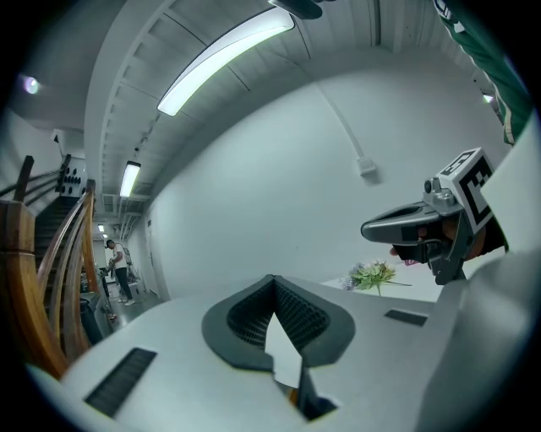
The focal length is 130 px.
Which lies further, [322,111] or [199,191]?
[199,191]

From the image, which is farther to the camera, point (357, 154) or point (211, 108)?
point (211, 108)

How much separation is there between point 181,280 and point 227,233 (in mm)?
1268

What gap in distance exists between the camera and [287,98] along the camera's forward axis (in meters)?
0.81

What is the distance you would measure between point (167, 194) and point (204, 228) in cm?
115.8

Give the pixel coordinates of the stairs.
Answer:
(59, 245)

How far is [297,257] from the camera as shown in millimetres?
769

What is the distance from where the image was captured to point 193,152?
4.423 ft

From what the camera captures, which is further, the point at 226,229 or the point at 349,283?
the point at 226,229

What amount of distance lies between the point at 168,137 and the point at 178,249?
1.51 metres

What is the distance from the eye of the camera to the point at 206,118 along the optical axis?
3.970ft

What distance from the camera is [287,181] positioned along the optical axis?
81.0cm

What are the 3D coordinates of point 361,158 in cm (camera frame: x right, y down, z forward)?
(49.1, -31.0, 56.9)

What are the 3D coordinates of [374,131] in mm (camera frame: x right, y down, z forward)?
(628, -509, 554)

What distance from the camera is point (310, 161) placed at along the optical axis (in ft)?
2.43

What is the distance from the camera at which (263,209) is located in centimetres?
88.9

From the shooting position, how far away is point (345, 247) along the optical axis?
0.65m

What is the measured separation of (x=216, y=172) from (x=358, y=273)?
1.30m
